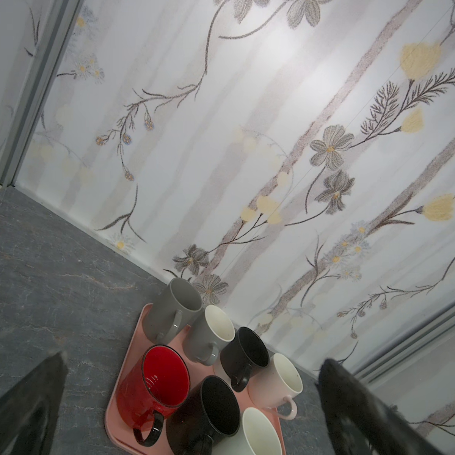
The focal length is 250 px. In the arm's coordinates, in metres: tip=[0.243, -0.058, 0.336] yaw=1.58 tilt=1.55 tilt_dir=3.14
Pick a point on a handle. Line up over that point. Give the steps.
Handle: at (158, 421)
Where the gripper would land: below the image
Gap right in the image ≈ 0.135 m
Gap up in the image ≈ 0.125 m
Image right, in the arm's axes = (cos(yaw), sin(yaw)) = (cos(1.58), sin(1.58)) = (-0.009, 1.000)
Image up, in the arm's axes = (-sin(yaw), cos(yaw)) = (-1.000, -0.009)
Move = gap right × image right + gap up × image up = 0.135 × (-0.009, 1.000) + 0.125 × (-1.000, -0.009) = (-0.126, 0.134) m
Goal = tip + move = (0.243, -0.058) + (-0.126, 0.134) = (0.117, 0.076) m
Distance to move = √((-0.126)² + 0.134²) = 0.184 m
Lined up before moving (within 0.02 m)? 0.184 ≥ 0.02, so no
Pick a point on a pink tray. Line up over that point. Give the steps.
Pink tray: at (120, 435)
Where the gripper would land: below the image
Gap right in the image ≈ 0.119 m
Gap up in the image ≈ 0.134 m
Image right, in the arm's axes = (cos(yaw), sin(yaw)) = (cos(1.58), sin(1.58)) = (-0.009, 1.000)
Image up, in the arm's axes = (-sin(yaw), cos(yaw)) = (-1.000, -0.009)
Move = gap right × image right + gap up × image up = 0.119 × (-0.009, 1.000) + 0.134 × (-1.000, -0.009) = (-0.135, 0.118) m
Goal = tip + move = (0.243, -0.058) + (-0.135, 0.118) = (0.108, 0.060) m
Distance to move = √((-0.135)² + 0.118²) = 0.179 m
Lined up before moving (within 0.02 m)? 0.179 ≥ 0.02, so no
